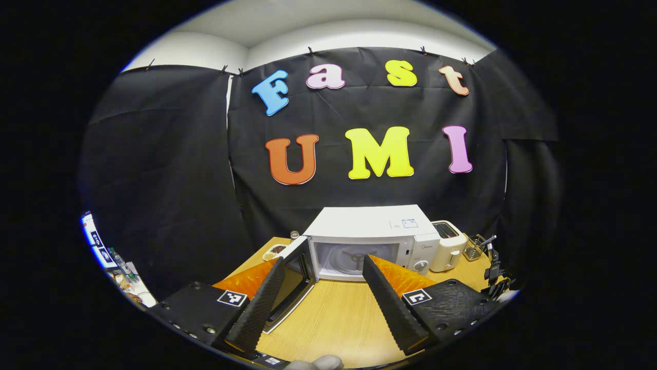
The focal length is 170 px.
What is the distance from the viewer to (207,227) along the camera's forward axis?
717mm

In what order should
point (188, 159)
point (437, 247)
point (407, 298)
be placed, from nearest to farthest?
point (407, 298)
point (437, 247)
point (188, 159)

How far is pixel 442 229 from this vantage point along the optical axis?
495mm

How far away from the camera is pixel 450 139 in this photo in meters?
0.655

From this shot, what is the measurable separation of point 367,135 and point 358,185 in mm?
294

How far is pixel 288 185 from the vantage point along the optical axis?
2.842 feet

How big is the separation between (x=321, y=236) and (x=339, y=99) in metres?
0.769

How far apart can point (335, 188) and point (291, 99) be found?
620 mm

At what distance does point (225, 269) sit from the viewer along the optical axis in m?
0.773

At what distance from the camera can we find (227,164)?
842mm

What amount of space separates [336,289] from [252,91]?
123.0 cm

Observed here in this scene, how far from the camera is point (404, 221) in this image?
18.10 inches

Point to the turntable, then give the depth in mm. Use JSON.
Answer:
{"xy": [344, 256], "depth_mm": 604}

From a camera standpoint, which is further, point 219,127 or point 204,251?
point 219,127

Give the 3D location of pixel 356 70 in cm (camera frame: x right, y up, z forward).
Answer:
(17.0, 76.6, 70.1)

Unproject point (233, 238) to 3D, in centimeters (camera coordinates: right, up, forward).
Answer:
(-57.5, -35.1, 84.8)

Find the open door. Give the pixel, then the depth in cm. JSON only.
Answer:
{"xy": [293, 277], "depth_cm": 41.2}

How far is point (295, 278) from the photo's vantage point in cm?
42.0

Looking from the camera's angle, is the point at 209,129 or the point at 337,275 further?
the point at 209,129

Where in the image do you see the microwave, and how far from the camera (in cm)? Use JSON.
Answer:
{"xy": [367, 242], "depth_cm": 40.9}
